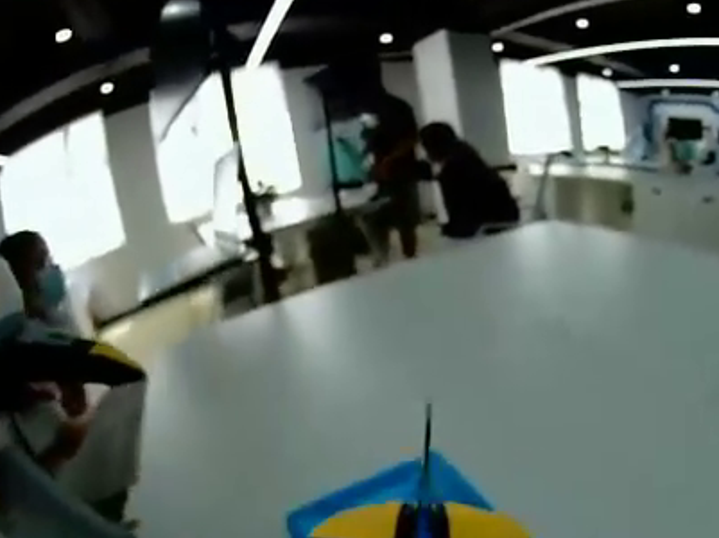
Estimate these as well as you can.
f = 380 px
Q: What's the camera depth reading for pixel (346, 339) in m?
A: That's 0.58 m.
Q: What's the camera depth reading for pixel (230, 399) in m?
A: Around 0.47 m.
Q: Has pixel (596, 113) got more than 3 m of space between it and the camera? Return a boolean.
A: true
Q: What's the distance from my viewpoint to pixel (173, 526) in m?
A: It's roughly 0.27 m from the lens.
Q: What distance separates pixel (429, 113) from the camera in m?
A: I'd say 4.02 m.
